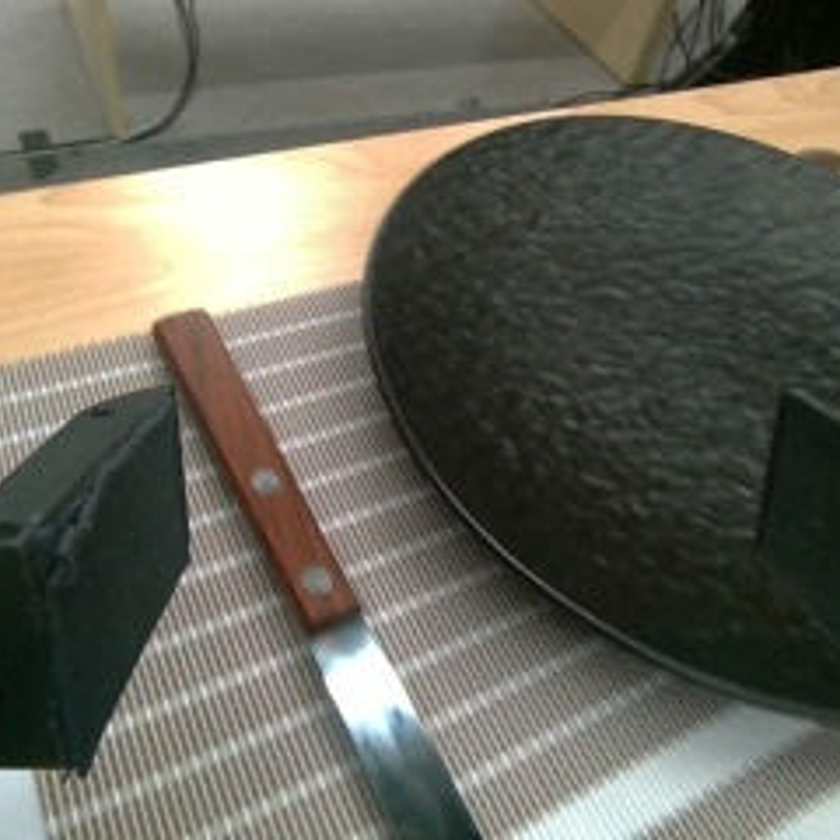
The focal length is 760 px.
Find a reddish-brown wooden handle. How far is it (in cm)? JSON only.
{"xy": [197, 358], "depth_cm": 19.7}
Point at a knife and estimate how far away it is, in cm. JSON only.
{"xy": [407, 775], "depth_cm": 14.8}
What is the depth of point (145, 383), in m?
0.202
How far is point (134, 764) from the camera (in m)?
0.146
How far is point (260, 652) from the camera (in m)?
0.162
